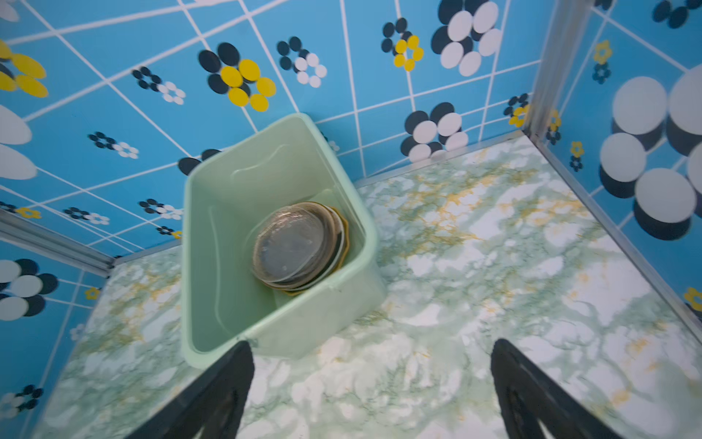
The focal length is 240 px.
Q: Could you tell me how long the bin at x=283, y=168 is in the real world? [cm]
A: 38.5 centimeters
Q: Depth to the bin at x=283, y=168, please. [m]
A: 0.544 meters
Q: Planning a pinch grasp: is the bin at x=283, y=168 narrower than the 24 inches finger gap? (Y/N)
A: Y
